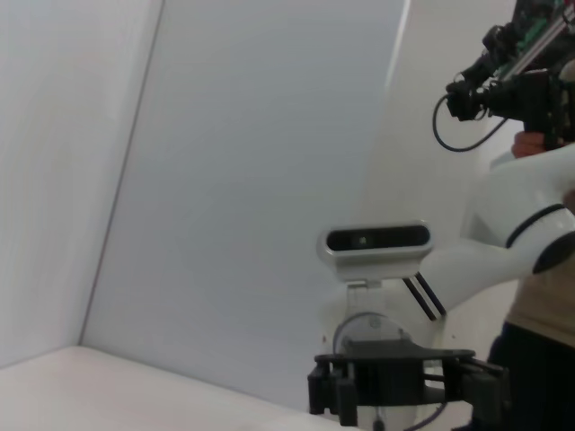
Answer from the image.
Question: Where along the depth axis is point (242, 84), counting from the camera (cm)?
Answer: 89.3 centimeters

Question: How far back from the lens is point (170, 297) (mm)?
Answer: 887 millimeters

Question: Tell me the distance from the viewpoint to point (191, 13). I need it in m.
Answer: 0.909 meters

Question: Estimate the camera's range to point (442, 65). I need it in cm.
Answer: 190.6 centimeters

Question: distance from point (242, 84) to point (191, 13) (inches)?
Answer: 5.8 inches

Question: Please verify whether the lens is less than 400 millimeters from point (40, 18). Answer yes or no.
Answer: no

